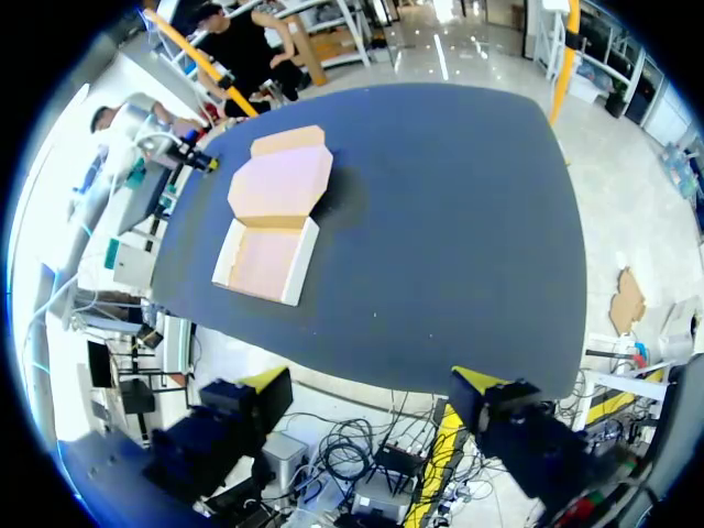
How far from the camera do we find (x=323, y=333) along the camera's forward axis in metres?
0.348

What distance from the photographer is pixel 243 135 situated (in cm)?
58.0

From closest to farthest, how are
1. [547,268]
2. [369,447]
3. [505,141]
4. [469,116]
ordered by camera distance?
[547,268]
[505,141]
[469,116]
[369,447]

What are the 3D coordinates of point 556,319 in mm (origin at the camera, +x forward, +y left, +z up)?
(255, -280, -56)

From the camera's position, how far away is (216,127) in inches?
90.89

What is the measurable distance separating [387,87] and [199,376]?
2.105 meters

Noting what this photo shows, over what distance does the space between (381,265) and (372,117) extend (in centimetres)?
36.4

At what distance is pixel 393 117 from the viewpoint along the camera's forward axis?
1.358 ft

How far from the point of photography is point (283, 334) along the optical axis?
36.8cm

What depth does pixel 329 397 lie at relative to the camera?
38.65 inches

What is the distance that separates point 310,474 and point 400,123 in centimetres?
140.8

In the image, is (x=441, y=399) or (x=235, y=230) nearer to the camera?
(x=235, y=230)

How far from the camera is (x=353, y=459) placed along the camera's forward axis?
85.1 centimetres

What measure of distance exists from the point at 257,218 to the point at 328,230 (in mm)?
148

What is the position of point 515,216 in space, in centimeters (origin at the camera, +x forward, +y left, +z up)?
(30.4, -23.6, 10.6)

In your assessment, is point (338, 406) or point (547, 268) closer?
point (547, 268)

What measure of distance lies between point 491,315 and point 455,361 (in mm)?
81

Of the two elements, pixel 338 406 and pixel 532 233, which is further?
pixel 338 406

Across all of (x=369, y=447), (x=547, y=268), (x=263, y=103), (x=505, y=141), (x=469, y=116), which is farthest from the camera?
(x=263, y=103)

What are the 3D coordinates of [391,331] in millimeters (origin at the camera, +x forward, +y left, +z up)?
(321, -33, -70)

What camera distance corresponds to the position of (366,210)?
0.374 meters

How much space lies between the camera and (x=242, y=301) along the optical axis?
16.11 inches

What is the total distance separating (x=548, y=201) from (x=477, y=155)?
0.153 meters
